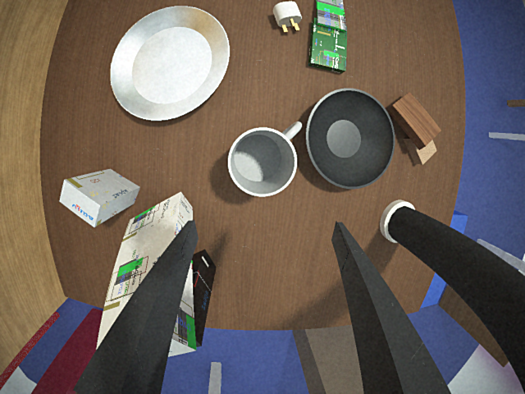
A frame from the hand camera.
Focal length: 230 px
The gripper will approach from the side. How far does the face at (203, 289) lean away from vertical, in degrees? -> around 0 deg
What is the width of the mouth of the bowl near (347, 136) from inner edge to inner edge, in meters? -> around 0.161m
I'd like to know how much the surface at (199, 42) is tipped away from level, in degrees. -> around 0 deg
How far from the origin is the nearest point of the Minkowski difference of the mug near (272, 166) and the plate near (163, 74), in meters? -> around 0.083m
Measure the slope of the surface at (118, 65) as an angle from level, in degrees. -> around 41 deg
